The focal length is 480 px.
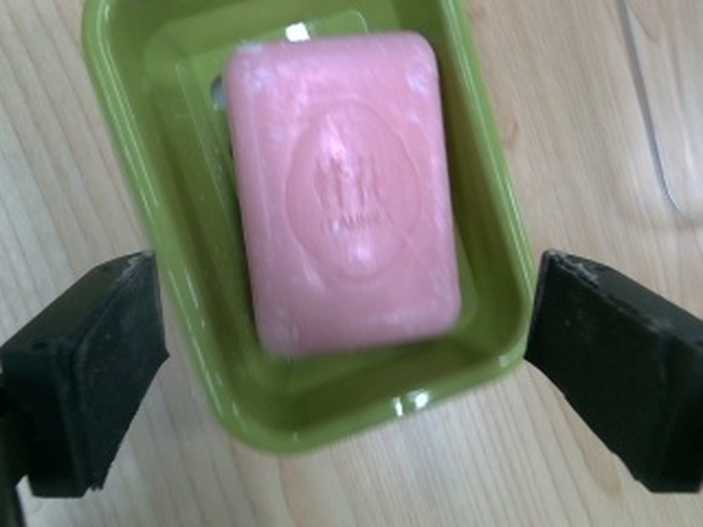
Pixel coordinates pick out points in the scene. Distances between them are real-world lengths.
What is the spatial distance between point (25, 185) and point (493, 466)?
17.3 cm

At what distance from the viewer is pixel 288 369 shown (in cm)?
12.6

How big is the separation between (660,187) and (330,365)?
0.136m

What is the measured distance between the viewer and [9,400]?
5.9cm

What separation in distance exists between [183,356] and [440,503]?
9.8 cm

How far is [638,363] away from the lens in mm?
69

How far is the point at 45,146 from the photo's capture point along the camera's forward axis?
0.438 ft

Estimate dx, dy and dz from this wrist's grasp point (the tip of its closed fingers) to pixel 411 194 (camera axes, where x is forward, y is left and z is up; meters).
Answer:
(-0.004, -0.012, 0.022)

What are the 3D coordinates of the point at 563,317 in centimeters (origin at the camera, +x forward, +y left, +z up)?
(8.4, -3.6, -0.9)

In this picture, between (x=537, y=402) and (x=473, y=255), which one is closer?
(x=473, y=255)

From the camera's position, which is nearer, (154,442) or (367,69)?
(367,69)

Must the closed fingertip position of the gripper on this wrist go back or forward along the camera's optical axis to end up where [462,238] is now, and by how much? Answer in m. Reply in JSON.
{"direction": "forward", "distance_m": 0.020}

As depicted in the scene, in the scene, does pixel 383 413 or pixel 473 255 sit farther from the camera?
pixel 473 255

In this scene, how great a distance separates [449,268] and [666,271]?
11.1 centimetres

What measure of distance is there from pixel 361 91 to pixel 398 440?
110 mm

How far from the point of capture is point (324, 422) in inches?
4.38

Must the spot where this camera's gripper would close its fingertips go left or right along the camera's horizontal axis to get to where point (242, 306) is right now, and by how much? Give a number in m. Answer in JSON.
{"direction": "left", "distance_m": 0.030}

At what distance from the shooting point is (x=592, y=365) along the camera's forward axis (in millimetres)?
78

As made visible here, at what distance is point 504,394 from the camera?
0.542 ft

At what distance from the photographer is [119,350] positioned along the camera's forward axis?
7.3cm

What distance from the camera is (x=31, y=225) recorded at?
0.134m

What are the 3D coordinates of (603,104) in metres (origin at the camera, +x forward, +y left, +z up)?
(0.171, -0.087, 0.055)

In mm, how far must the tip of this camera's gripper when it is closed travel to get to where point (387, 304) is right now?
8

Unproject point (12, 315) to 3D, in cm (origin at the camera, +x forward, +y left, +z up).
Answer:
(13.4, 10.0, -1.5)

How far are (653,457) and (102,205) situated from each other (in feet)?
0.464

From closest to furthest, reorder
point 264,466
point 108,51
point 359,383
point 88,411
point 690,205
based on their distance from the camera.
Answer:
point 88,411
point 108,51
point 359,383
point 264,466
point 690,205

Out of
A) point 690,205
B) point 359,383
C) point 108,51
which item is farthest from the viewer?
point 690,205
